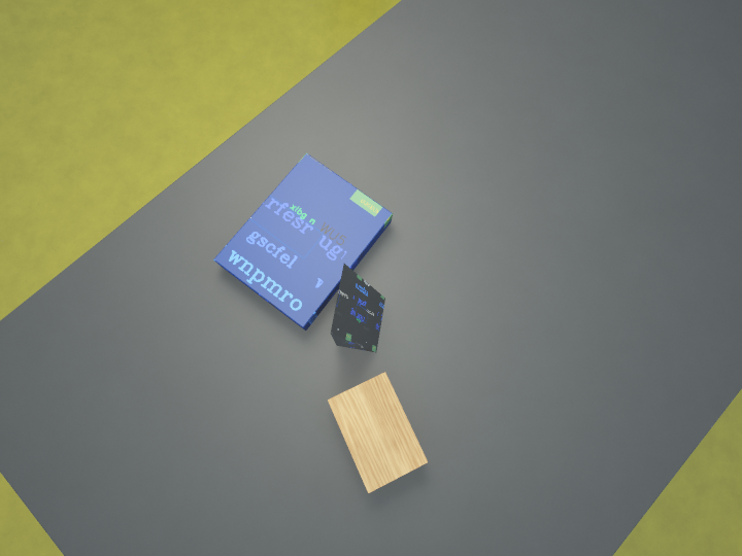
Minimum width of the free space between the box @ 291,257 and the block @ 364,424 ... 66 mm
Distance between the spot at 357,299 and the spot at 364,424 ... 107 mm
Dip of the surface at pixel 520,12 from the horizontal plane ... 0°
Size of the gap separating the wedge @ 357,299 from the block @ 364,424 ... 20 mm
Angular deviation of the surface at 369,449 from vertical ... 90°
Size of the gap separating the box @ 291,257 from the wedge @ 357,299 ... 7 mm
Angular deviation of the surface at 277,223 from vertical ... 90°
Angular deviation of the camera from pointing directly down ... 14°
